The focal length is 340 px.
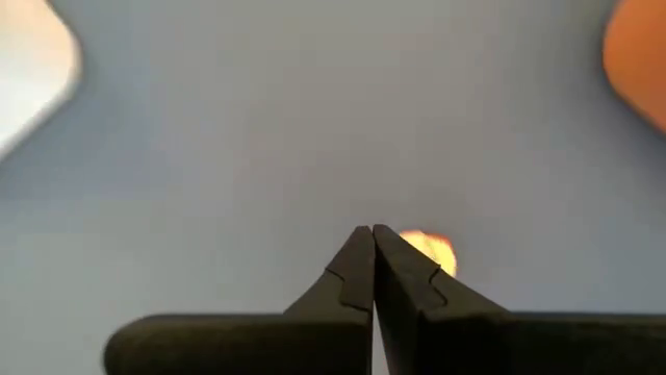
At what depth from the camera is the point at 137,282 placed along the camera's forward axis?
16.2cm

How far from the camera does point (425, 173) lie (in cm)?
15.3

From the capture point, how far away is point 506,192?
0.15m

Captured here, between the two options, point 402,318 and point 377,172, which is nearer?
point 402,318

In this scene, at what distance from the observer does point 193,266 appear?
160 millimetres

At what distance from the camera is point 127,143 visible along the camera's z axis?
161mm

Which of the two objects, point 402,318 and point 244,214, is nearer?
point 402,318

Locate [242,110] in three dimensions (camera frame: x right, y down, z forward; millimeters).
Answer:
(-42, -35, 157)

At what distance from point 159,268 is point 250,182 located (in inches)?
2.39

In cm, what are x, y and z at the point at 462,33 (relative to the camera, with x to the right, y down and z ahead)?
(5.8, -6.9, 15.0)

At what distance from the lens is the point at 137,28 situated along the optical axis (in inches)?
6.27

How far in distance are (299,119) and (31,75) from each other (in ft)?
0.42

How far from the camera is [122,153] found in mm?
161

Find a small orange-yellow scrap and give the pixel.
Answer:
(431, 248)

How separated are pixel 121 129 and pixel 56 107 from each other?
3.3 cm

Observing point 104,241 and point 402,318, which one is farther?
point 104,241

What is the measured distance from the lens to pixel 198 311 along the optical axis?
16.1 cm

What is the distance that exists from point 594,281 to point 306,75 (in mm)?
160
